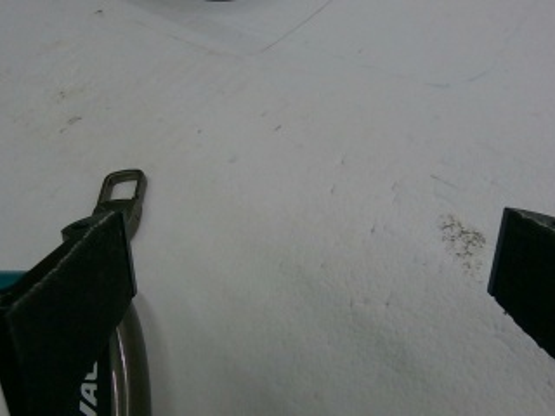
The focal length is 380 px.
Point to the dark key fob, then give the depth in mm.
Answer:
(110,371), 113 mm

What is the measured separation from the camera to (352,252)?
0.16m

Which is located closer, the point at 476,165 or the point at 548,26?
the point at 476,165

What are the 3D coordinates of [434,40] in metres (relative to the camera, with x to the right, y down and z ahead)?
(0.102, -0.109, 0.246)

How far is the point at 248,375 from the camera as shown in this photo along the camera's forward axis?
5.16 inches

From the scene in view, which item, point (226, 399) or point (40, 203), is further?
point (40, 203)

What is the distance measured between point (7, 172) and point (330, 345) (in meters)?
0.20

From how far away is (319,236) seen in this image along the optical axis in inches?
6.42

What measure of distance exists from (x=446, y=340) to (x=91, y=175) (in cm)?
18.3

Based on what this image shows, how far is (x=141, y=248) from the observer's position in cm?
16.7

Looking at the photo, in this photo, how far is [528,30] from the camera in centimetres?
24.4

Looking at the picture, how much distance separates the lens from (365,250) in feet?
0.52

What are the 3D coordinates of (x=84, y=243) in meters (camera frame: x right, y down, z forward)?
(-0.038, 0.007, 0.072)

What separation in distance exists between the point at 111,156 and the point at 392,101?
0.522 feet

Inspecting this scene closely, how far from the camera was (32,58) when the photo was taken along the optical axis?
278 mm

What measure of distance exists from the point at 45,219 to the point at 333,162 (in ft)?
0.48

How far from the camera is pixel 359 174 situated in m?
0.18

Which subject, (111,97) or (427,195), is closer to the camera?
(427,195)
